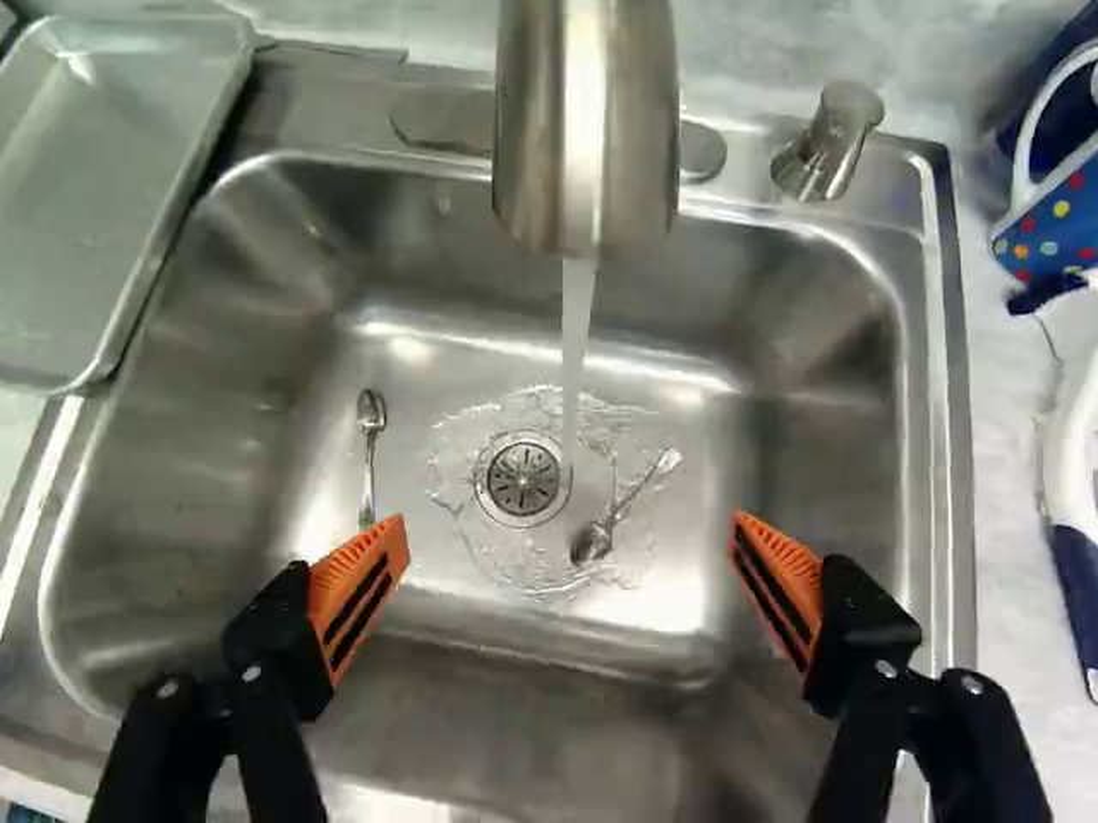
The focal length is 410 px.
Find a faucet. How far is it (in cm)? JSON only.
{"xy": [585, 158], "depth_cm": 9.7}
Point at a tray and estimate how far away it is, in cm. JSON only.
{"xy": [115, 103], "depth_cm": 32.6}
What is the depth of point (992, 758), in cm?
8.2
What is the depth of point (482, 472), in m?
0.486
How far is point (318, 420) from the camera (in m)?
0.470
